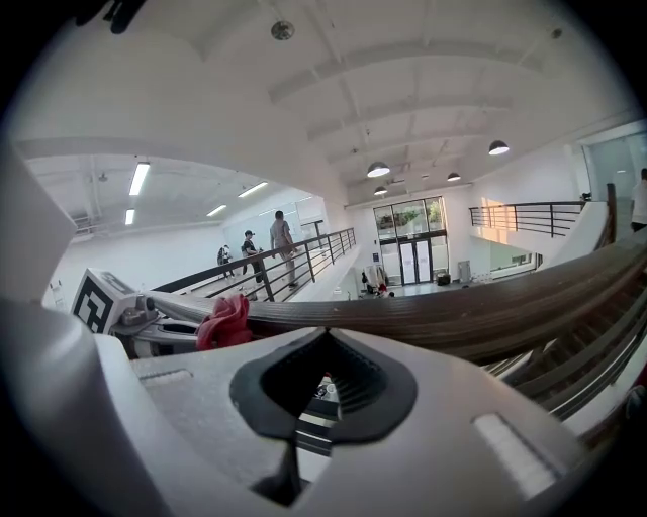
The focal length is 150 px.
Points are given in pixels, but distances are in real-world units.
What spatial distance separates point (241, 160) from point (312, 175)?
2.235 metres

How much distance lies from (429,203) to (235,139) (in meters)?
7.850

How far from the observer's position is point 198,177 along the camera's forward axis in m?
3.477

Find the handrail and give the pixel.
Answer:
(485, 307)

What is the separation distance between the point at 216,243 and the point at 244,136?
20.126 feet

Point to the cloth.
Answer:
(224, 321)

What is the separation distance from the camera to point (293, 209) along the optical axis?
5.045 meters

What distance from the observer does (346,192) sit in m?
6.936

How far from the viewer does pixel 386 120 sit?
117.39 inches

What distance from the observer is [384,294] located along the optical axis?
703.0cm

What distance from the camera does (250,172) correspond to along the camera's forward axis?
182.1 centimetres

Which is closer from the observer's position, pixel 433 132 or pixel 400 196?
pixel 433 132

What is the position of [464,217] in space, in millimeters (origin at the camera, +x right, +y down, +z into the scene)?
(6412, -1714, 5759)

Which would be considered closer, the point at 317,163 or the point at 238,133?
the point at 238,133

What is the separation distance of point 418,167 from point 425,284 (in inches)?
224.44

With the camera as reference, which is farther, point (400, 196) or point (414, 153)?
point (400, 196)

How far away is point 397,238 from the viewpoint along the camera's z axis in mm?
7193

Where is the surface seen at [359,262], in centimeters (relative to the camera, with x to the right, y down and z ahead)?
(153.2, 42.9, 769.3)

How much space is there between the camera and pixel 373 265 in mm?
7533
